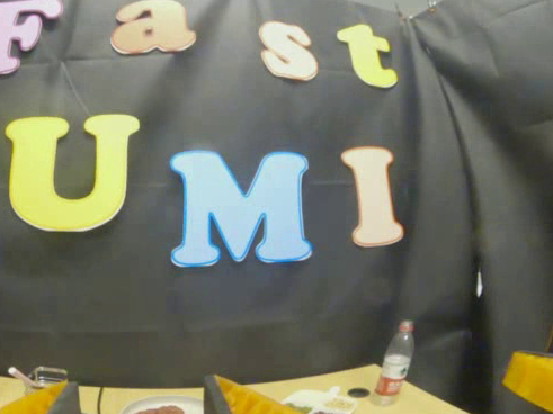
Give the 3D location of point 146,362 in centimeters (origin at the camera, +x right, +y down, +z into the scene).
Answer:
(-18.8, 28.9, 50.2)

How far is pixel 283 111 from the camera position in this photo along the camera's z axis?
58.4cm

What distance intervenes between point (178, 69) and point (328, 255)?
420 mm

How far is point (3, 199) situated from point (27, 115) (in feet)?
0.523

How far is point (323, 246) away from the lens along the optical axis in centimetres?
61.3

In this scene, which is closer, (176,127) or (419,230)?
(176,127)

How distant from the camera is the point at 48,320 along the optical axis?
1.487 feet

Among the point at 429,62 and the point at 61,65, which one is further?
the point at 429,62

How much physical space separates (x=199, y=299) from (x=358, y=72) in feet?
1.690

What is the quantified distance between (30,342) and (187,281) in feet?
0.941

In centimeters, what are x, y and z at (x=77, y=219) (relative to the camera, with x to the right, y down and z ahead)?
(-29.3, 2.3, 47.4)

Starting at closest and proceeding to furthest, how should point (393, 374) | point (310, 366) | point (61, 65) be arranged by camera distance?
1. point (61, 65)
2. point (393, 374)
3. point (310, 366)

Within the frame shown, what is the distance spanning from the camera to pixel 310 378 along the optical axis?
0.593m

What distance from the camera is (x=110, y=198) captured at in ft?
1.618

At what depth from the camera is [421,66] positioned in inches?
24.71

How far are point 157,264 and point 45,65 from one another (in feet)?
1.286

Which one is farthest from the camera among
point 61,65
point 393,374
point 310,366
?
point 310,366

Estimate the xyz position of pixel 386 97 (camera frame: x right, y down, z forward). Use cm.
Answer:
(22.4, -22.5, 63.7)

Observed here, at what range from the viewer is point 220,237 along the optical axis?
55.2 cm

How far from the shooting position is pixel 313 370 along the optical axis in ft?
2.012

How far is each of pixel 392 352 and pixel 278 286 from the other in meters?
0.236

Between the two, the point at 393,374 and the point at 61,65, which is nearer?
the point at 61,65

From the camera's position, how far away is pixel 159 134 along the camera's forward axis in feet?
1.731
